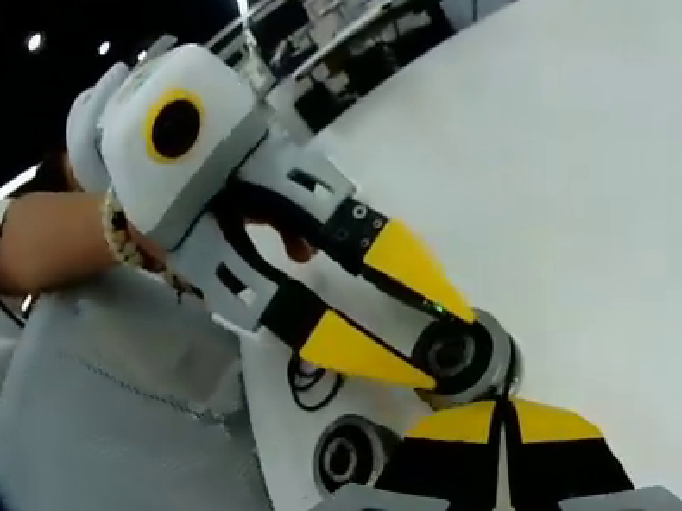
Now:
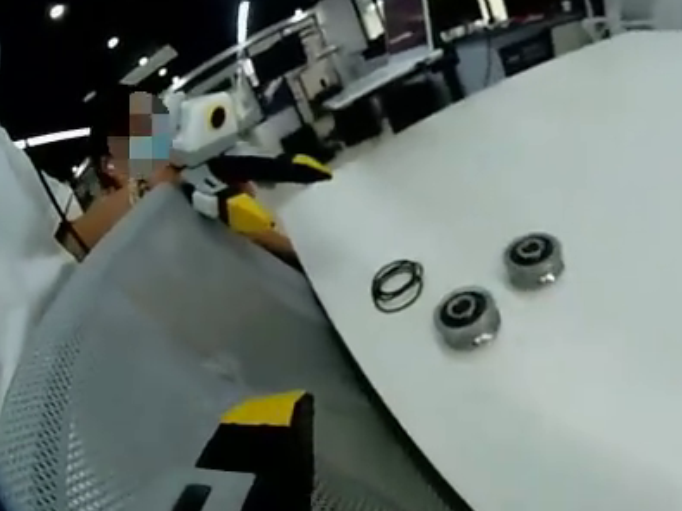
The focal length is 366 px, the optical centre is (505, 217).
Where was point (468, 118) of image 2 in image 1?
[440, 66]
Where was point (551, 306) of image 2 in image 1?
hidden
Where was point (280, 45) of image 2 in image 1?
[282, 9]
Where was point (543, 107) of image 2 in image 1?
[530, 43]
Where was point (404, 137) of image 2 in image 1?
[369, 99]
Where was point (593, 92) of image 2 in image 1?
[597, 17]
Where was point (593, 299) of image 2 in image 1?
hidden
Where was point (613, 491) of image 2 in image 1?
out of view
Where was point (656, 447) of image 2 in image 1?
out of view
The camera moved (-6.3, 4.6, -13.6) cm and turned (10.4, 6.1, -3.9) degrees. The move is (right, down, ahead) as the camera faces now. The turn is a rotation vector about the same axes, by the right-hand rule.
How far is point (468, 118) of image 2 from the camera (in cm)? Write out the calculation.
Same point in image 1: (440, 66)
Lens distortion: too large to triangulate
Depth ≈ 61.2 cm
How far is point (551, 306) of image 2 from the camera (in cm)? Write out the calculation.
Same point in image 1: hidden, so can't triangulate
Depth ≈ 23.4 cm
